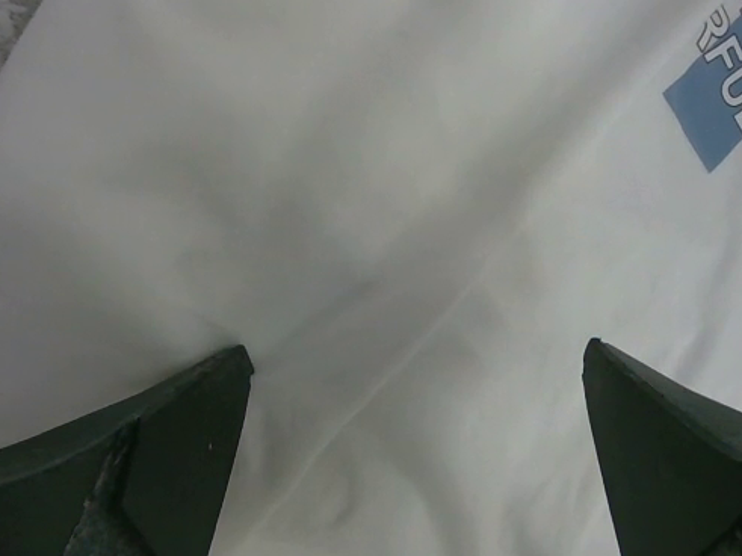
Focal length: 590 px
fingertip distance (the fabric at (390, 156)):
5.2 cm
